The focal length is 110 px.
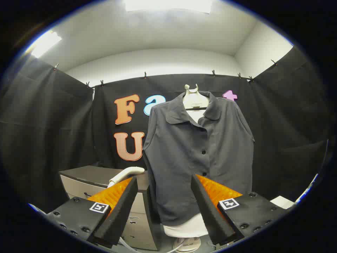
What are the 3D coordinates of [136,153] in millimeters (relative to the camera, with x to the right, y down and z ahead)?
(-309, 299, 1062)

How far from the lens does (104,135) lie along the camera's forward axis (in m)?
1.114

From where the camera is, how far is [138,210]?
34.8cm

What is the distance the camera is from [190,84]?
3.818 feet

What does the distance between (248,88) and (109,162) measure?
1.892m

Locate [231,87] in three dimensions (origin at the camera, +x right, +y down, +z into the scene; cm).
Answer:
(73.1, -51.2, 111.1)

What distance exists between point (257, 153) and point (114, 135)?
1498 millimetres

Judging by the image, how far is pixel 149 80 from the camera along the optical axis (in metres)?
1.215

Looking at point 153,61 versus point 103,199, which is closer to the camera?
point 103,199

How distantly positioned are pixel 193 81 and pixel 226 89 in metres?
0.391

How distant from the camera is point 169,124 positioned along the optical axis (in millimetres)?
459

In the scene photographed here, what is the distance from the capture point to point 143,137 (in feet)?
3.546

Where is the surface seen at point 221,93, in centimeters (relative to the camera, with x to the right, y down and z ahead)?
(57.3, -40.3, 110.0)

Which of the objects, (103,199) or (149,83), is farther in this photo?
(149,83)

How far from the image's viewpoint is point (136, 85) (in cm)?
120.7

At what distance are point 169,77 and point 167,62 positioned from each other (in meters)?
0.761

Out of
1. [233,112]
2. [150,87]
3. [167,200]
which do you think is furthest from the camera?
[150,87]

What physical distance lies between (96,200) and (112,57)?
2.581m

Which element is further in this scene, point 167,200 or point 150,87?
point 150,87

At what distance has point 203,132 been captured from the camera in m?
0.429

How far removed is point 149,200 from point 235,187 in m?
0.356

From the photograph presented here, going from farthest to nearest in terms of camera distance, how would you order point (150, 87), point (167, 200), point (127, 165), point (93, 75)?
point (93, 75)
point (150, 87)
point (127, 165)
point (167, 200)

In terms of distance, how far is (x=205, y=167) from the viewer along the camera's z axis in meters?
0.394
